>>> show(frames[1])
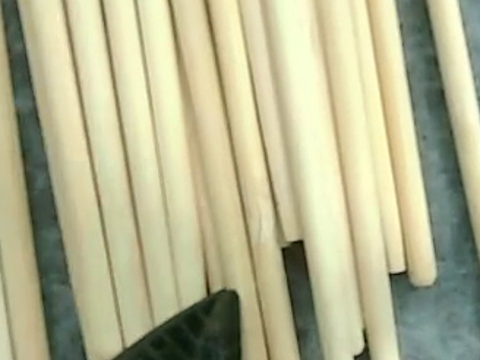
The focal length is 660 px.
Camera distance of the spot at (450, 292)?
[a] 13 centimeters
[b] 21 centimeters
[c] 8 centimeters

a

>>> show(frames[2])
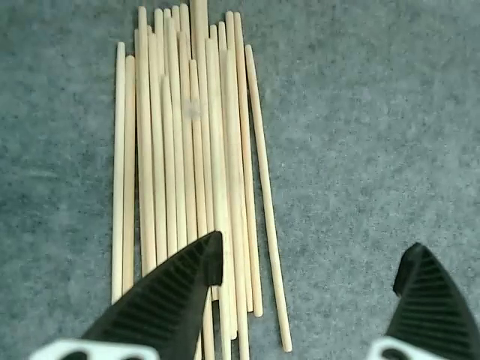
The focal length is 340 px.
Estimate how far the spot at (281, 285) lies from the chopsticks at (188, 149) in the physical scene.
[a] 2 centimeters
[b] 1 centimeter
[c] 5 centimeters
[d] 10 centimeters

d

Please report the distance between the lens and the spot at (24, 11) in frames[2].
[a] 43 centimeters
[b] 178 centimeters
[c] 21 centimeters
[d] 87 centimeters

c

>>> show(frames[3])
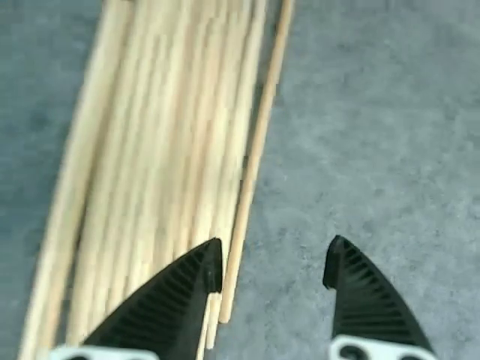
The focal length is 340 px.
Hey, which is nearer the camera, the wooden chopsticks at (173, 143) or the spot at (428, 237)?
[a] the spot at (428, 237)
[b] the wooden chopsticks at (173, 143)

b

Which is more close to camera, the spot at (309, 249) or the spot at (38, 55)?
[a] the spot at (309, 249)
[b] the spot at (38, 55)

b

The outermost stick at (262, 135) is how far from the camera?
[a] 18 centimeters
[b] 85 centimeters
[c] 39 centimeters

a

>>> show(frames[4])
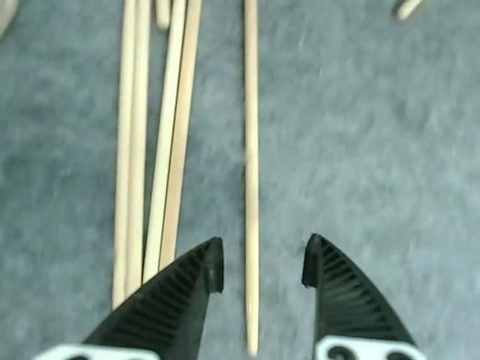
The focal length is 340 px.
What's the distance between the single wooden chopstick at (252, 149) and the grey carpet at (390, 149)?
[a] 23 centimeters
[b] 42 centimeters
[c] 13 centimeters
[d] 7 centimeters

d

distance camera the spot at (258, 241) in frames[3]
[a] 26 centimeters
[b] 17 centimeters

b

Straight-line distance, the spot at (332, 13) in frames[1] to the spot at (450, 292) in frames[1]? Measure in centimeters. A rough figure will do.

6 centimeters

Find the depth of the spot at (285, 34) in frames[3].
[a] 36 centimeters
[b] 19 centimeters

b

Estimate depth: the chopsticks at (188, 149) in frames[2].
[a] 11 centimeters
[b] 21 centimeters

b

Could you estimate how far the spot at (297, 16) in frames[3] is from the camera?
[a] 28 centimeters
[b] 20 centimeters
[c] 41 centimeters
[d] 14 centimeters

b

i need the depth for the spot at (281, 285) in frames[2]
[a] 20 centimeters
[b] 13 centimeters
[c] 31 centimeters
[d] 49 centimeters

a

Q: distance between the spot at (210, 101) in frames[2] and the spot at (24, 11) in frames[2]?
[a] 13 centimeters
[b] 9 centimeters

a

